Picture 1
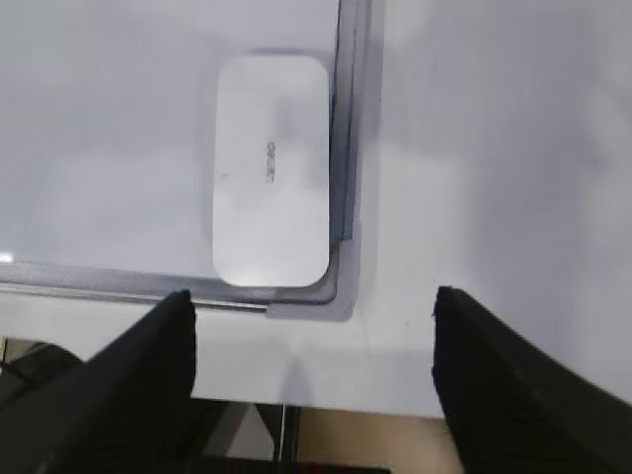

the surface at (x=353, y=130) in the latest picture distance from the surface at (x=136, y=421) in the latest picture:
23.4 cm.
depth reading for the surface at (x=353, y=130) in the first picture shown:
29.5 cm.
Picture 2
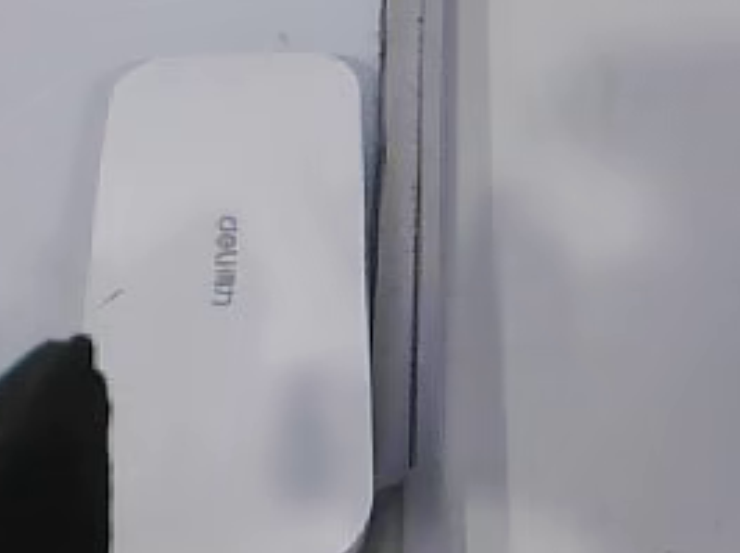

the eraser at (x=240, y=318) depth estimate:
29.6 cm.
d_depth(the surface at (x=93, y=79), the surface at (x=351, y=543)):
9.9 cm.
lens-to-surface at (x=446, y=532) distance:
29.8 cm.
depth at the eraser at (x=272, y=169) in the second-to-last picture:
25.7 cm.
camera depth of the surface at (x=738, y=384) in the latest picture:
33.2 cm.
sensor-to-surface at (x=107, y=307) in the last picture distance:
29.8 cm.
